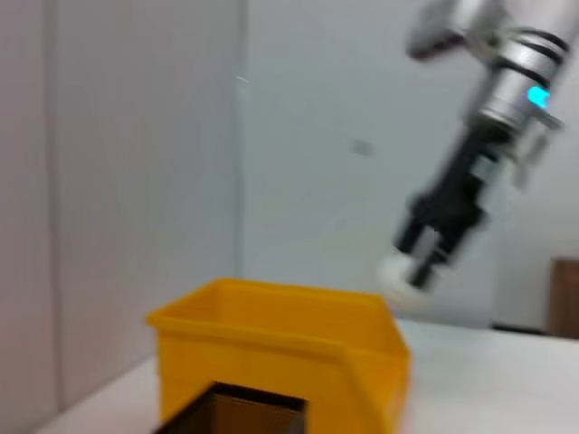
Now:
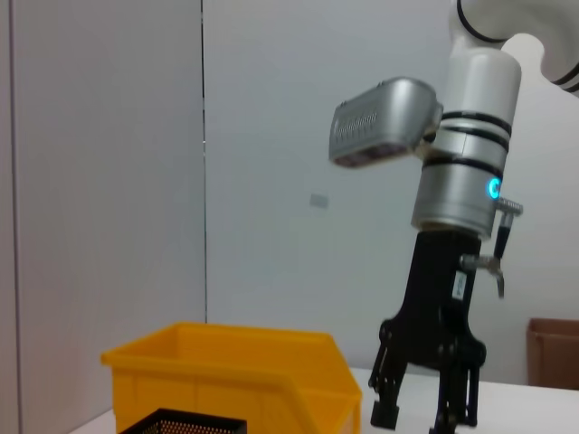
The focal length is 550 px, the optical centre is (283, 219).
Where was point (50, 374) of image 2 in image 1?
[90, 329]
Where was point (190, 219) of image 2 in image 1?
[223, 165]
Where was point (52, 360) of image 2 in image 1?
[91, 315]
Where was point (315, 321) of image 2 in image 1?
[351, 271]
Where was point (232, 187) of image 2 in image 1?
[267, 131]
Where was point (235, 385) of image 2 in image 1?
[288, 354]
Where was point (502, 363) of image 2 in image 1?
[523, 302]
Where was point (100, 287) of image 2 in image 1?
[137, 239]
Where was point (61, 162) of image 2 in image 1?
[93, 108]
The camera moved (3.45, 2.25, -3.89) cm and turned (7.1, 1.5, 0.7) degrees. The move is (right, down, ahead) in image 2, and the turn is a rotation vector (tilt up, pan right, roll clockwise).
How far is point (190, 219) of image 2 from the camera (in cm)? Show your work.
Same point in image 1: (223, 165)
Lens distortion: small
With the camera's turn undone = (223, 165) rotated by (-7.1, -1.5, -0.7) degrees = (208, 234)
Disparity in x = 208 − 190 = 18 px
Pixels from centre = 208 − 283 = -75 px
Depth = (focal length × move right − pixels from centre × move ahead) / disparity = (550 × 3.45 − (-75) × (-3.89)) / 18 = (1897.5 − 291.75) / 18 = 1605.75 / 18 = 89.2 cm
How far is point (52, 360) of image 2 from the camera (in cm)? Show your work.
Same point in image 1: (91, 315)
Lens distortion: small
With the camera's turn undone = (91, 315) rotated by (-7.1, -1.5, -0.7) degrees = (70, 391)
Disparity in y = 391 − 360 = 31 px
Pixels from centre = 391 − 219 = 172 px
Depth = (focal length × move down − pixels from centre × move ahead) / disparity = (550 × 2.25 − 172 × (-3.89)) / 31 = (1237.5 − (-669.08)) / 31 = 1906.58 / 31 = 61.5 cm
